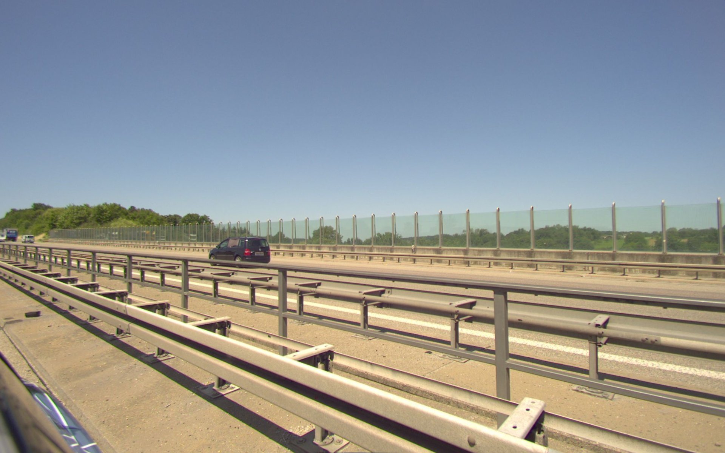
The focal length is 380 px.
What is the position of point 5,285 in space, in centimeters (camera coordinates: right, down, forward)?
(-973, 164, 1044)

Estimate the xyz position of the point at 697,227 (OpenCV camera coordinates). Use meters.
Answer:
(15.64, 0.11, 17.29)

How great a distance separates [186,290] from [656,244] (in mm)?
20695

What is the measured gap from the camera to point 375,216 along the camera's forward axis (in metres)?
30.1

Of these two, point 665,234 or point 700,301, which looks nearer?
point 700,301

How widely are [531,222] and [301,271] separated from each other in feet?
44.3

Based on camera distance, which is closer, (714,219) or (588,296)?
(588,296)

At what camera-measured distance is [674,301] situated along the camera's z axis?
392 inches

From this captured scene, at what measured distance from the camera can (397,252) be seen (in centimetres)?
2804

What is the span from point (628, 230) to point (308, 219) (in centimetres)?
2455

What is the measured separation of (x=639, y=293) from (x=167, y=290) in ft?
44.3

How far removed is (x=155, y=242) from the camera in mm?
58916

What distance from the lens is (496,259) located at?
22.0 m

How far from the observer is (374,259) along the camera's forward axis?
29.5 metres

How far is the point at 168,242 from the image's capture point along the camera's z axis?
55256mm

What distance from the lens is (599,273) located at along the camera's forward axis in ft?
61.4

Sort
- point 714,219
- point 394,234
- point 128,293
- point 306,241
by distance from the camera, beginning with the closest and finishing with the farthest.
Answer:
1. point 128,293
2. point 714,219
3. point 394,234
4. point 306,241

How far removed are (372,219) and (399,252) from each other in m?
3.68

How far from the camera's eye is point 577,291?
38.4ft

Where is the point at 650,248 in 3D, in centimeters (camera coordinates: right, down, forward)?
(1430, 111, 1837)

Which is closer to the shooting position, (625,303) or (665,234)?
(625,303)

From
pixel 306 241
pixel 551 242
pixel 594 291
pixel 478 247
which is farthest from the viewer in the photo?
pixel 306 241

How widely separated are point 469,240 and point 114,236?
72129mm
